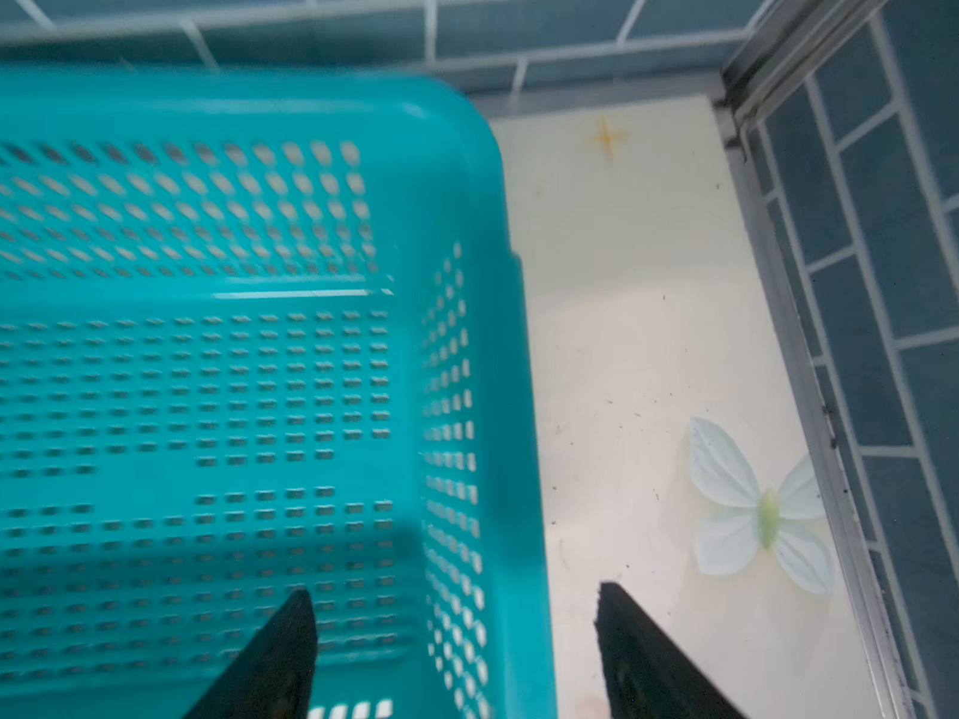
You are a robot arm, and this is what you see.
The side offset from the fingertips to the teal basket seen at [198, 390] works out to 135 millimetres left.
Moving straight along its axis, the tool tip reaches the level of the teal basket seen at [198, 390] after 128 millimetres.
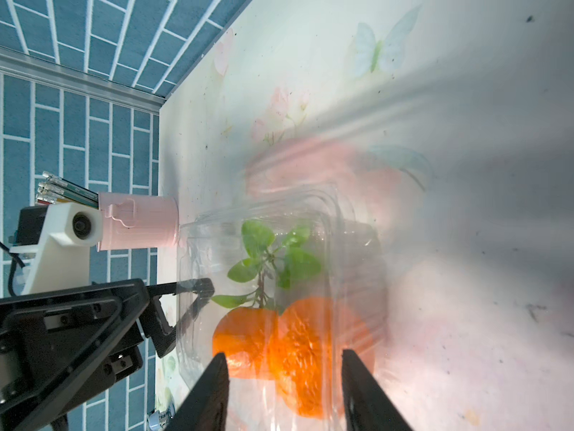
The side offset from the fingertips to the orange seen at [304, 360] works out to 12 millimetres right.
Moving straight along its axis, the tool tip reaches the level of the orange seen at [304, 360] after 14 millimetres.
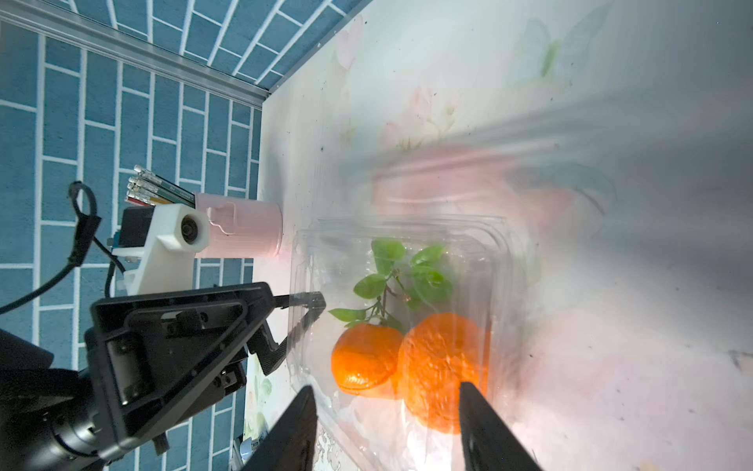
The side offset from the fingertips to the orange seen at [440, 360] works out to 29 millimetres right.
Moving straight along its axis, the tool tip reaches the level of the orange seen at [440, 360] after 30 millimetres.
